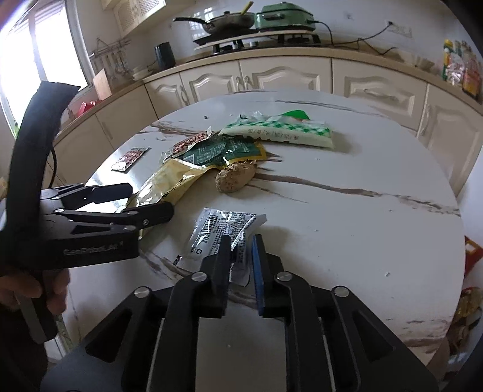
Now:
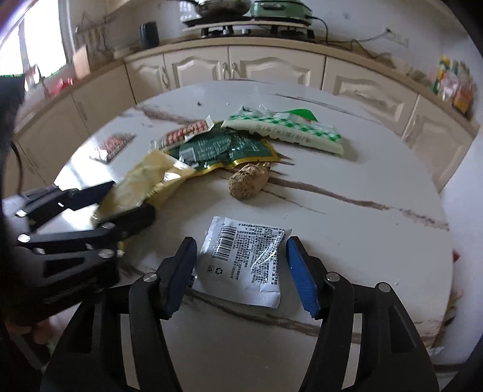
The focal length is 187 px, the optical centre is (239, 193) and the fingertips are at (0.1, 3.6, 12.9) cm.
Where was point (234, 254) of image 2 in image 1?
[213, 237]
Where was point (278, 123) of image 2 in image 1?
[268, 125]
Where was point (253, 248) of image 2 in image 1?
[229, 232]
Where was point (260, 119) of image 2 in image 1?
[253, 124]
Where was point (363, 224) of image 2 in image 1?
[348, 211]
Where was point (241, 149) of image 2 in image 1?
[233, 151]
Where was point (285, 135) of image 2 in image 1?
[274, 136]
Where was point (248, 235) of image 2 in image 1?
[226, 221]
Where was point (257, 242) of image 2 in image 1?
[232, 227]
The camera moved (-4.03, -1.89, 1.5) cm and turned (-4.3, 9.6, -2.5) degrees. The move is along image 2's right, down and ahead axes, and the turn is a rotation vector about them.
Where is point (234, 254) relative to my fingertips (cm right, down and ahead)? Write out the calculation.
Same point in image 1: (213, 237)
Lens distortion: small
Corrected for the turn = (213, 237) rotated by (4.3, -9.6, 2.5) degrees = (179, 222)
Shift in x = 179 - 234 = -55 px
Pixels from centre = 179 - 239 = -60 px
Depth = (focal length · move right - pixels from centre · move ahead) / shift = (187 · (-4.03) - (-60) · 1.5) / (-55) = (-753.61 - (-90)) / (-55) = -663.61 / (-55) = 12.1 cm
Right of the camera = (x - centre x) · depth / focal length = (234 - 239) · 12.1 / 187 = -0.3 cm
Down from the camera = (y - centre y) · depth / focal length = (254 - 193) · 12.1 / 187 = 3.9 cm
From the fingertips = (right, down, depth) - fingertips = (-0.3, 3.9, 12.1) - (0.1, 3.6, 12.9) = (-0.4, 0.3, -0.8) cm
Between the fingers? yes
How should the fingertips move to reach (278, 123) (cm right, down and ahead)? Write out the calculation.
Same point in image 1: (268, 125)
Lens distortion: small
Corrected for the turn = (268, 125) rotated by (4.3, -9.6, 2.5) degrees = (240, 110)
Shift in x = 240 - 278 = -38 px
Pixels from centre = 240 - 239 = 1 px
Depth = (focal length · move right - pixels from centre · move ahead) / shift = (187 · (-4.03) - 1 · 1.5) / (-38) = (-753.61 - 1.5) / (-38) = -755.11 / (-38) = 19.9 cm
Right of the camera ≈ 4.5 cm
Down from the camera ≈ -8.0 cm
From the fingertips = (right, down, depth) - fingertips = (4.5, -8.0, 19.9) - (0.1, 3.6, 12.9) = (4.4, -11.6, 7.0) cm
Between the fingers? no
